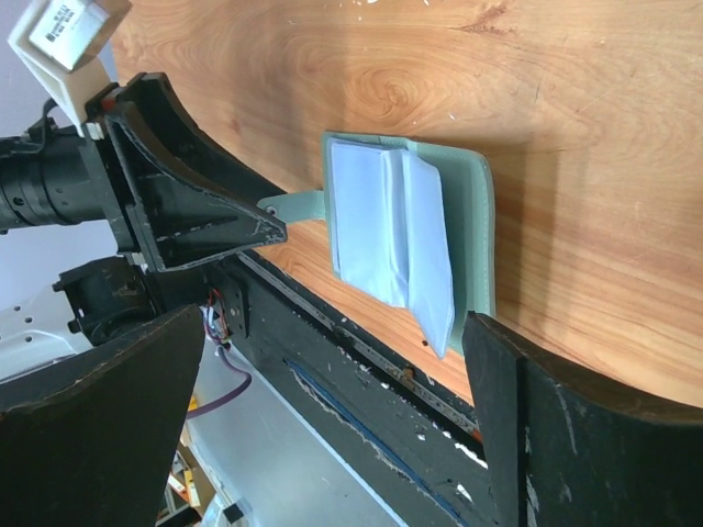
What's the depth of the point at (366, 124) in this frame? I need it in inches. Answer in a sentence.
From the viewpoint of this photo, the point at (366, 124) is 11.0 in away.
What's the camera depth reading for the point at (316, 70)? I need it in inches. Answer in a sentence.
The point at (316, 70) is at a depth of 11.8 in.
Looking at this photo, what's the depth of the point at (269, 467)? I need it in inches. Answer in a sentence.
From where the picture was taken, the point at (269, 467) is about 23.9 in away.
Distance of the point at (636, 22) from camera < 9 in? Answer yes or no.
Yes.
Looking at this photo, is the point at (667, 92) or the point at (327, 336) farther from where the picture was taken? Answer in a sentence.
Of the pair the point at (667, 92) and the point at (327, 336), the one farther out is the point at (327, 336).
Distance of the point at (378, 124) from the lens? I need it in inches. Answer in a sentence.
Measured from the camera, the point at (378, 124) is 10.6 in away.
